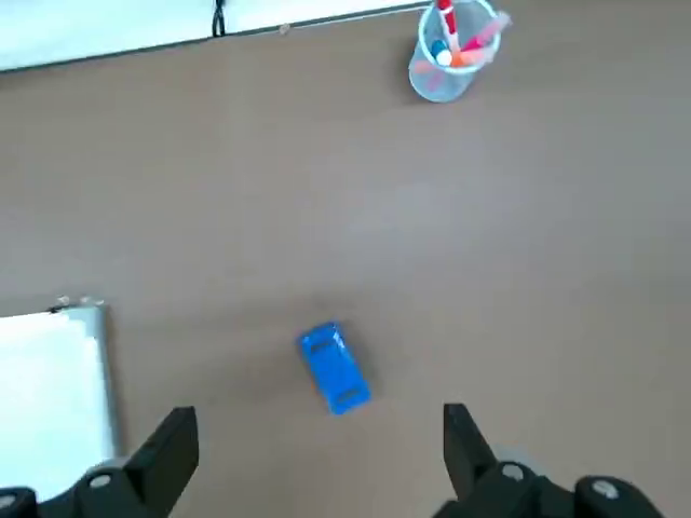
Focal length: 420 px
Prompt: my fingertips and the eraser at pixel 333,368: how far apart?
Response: 0.379m

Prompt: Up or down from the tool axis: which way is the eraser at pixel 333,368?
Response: down

